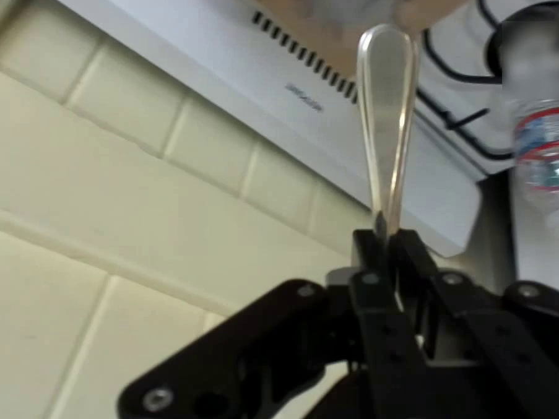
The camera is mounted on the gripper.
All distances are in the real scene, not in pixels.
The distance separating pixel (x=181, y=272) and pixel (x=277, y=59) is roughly two hundred twelve millimetres.
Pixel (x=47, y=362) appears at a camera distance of three hundred sixteen millimetres.
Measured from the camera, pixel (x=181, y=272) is three hundred seventy-two millimetres away.
